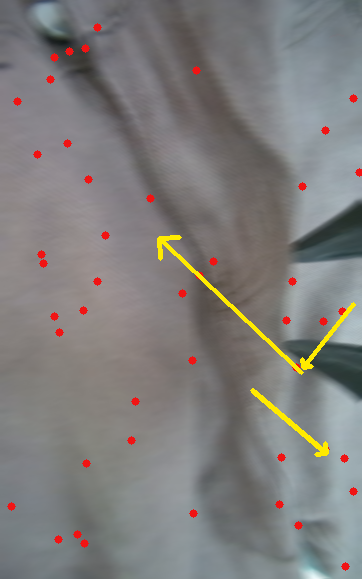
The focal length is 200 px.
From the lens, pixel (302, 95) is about 11.3 centimetres away.
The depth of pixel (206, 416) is 10.1 centimetres.
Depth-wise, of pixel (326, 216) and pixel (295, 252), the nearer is pixel (295, 252).
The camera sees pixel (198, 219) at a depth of 9.6 centimetres.
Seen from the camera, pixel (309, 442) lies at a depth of 10.8 centimetres.
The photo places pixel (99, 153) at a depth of 8.9 centimetres.
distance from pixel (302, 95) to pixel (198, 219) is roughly 8.5 centimetres
